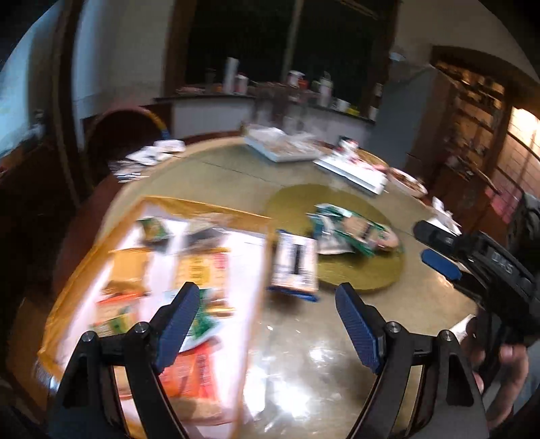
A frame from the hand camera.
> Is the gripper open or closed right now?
The gripper is open, with its black fingers spread apart.
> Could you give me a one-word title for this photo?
Snacks
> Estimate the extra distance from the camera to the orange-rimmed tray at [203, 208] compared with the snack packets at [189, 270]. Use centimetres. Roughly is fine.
The orange-rimmed tray at [203, 208] sits 8 centimetres further back.
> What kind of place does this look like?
It looks like an indoor room with a table in front of a counter and tall dark windows.
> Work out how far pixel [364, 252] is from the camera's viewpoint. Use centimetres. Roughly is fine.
That's 32 centimetres.
